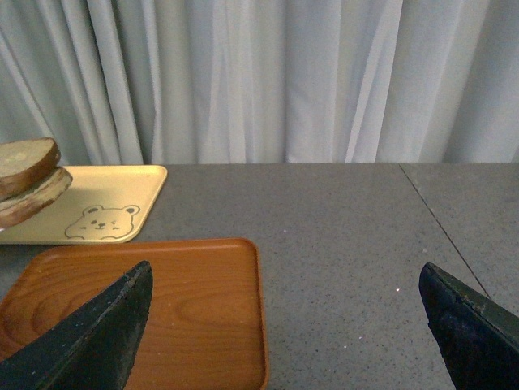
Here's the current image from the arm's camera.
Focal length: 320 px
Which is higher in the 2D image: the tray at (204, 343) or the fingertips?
The fingertips.
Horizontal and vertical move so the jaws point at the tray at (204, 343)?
Left 6.7 centimetres, down 23.3 centimetres.
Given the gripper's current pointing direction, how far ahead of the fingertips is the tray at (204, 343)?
14.2 centimetres.
